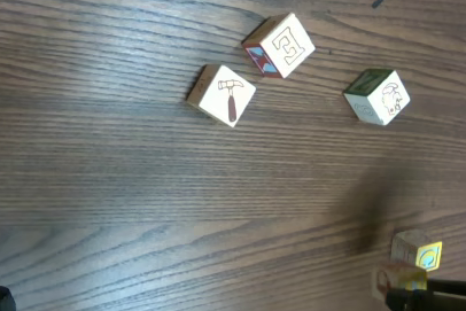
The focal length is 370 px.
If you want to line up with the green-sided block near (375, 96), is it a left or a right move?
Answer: right
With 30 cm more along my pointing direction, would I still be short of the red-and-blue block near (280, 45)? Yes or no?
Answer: no
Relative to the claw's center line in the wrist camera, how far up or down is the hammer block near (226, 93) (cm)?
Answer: 1.5 cm up
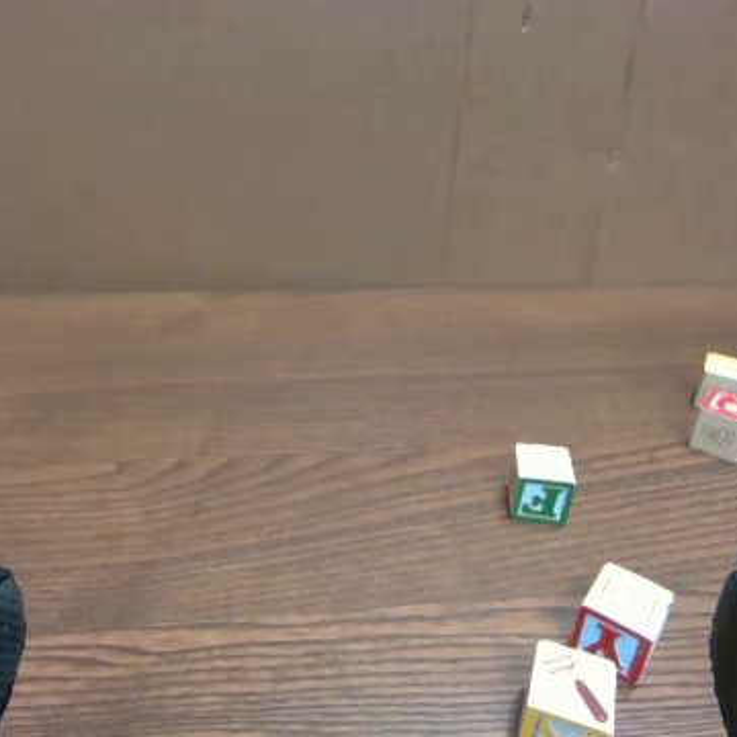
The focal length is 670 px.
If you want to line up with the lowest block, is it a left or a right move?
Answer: right
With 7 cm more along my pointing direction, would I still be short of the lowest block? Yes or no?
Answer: yes
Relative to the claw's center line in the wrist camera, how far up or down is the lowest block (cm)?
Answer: 13.5 cm down
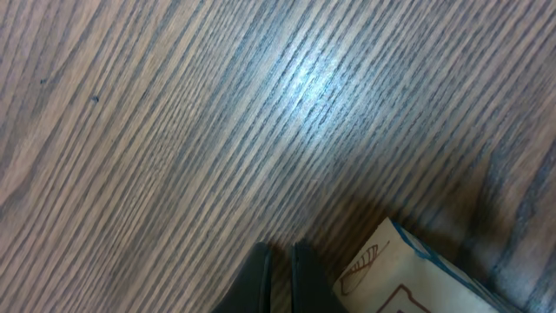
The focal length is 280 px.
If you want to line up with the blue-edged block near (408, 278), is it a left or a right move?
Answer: right
